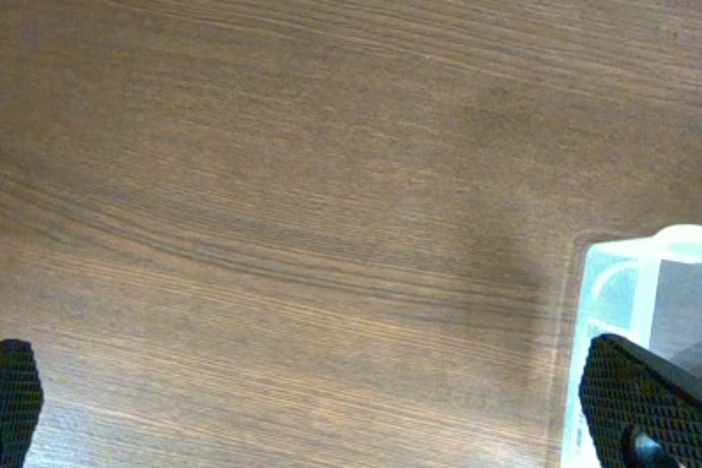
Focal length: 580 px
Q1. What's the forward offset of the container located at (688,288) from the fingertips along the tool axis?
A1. Looks like 227 millimeters.

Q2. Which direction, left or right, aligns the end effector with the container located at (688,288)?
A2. Right, judging by the image.

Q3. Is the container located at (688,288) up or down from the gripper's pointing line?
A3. Go down.

